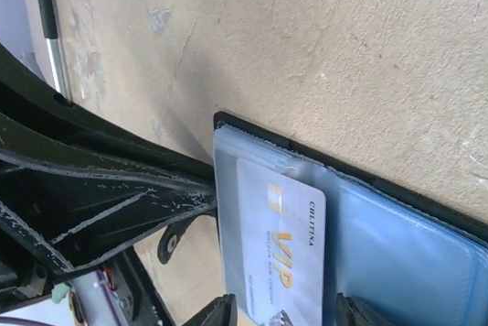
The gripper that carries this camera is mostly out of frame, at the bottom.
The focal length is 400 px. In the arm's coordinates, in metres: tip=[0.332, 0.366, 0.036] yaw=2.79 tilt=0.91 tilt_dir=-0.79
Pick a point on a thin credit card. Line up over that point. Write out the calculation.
Thin credit card: at (281, 204)
Going straight down, the gripper lands at: (317, 295)
Offset right in the picture ≈ -0.018 m
Offset up in the picture ≈ 0.033 m
Picture right, in the arm's axes = (cos(yaw), sin(yaw)) = (cos(2.79), sin(2.79)) = (-0.939, 0.344)
Picture up, in the arm's axes = (-sin(yaw), cos(yaw)) = (-0.344, -0.939)
Move = offset right × picture right + offset up × picture up = -0.018 × (-0.939, 0.344) + 0.033 × (-0.344, -0.939) = (0.006, -0.037) m
Target = tip + move = (0.332, 0.366) + (0.006, -0.037) = (0.338, 0.329) m
Length of the move = √(0.006² + (-0.037)²) = 0.037 m
Lined up already (within 0.02 m)? 0.037 ≥ 0.02, so no
